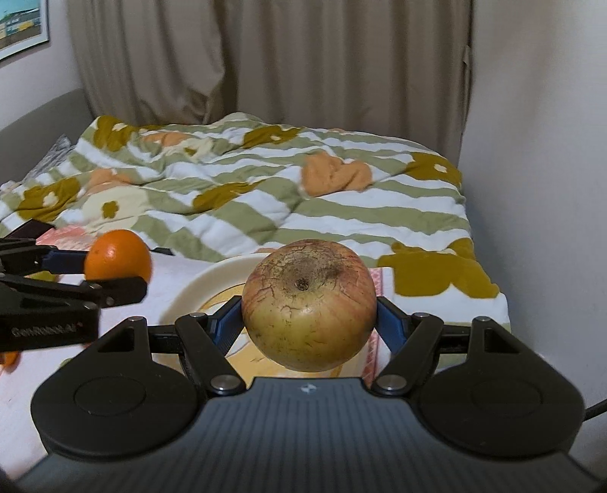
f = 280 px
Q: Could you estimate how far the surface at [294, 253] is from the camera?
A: 13.2 centimeters
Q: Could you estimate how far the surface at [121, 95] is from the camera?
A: 123.4 centimeters
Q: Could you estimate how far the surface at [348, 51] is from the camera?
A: 103.4 centimeters
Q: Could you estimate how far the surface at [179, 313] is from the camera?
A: 26.2 centimeters
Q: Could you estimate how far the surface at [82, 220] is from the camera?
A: 71.0 centimeters
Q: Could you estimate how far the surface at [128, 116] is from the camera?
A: 131.8 centimeters
